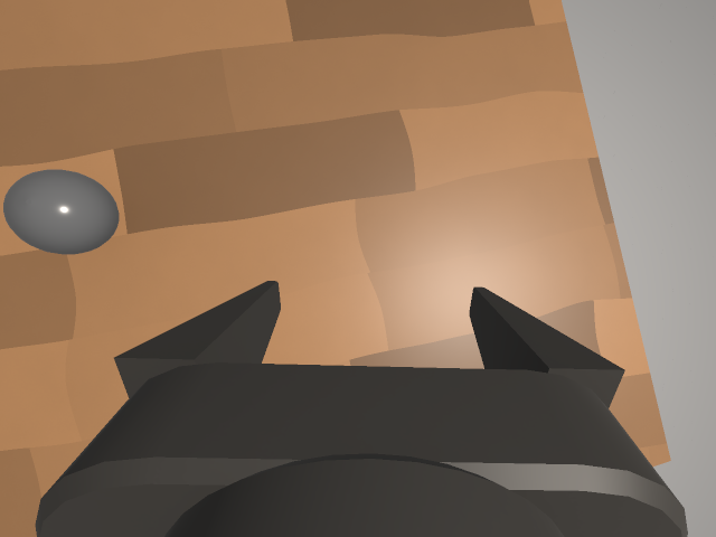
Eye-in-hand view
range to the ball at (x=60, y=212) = 0.169 m
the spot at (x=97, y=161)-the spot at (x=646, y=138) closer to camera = the spot at (x=97, y=161)
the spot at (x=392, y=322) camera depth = 0.215 m
